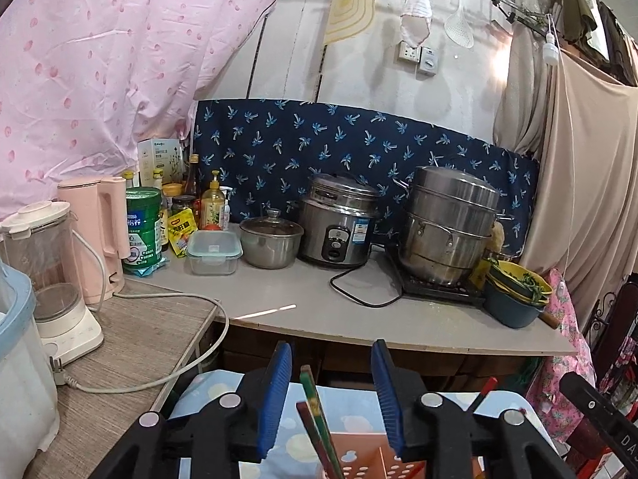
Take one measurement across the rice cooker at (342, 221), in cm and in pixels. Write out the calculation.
True size ≈ 22.4 cm
Edges: (300, 215), (373, 226)
Size in pixels = √((373 - 300)² + (226 - 215)²) = 74 px
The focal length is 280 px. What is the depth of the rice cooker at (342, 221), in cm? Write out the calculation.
Depth = focal length × true size / size in pixels = 280 × 22.4 / 74 = 84.8 cm
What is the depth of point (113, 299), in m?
0.448
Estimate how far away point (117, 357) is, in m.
0.328
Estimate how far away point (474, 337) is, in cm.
63.2
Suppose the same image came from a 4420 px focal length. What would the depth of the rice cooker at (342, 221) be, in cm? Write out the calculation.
Depth = focal length × true size / size in pixels = 4420 × 22.4 / 74 = 1337.9 cm
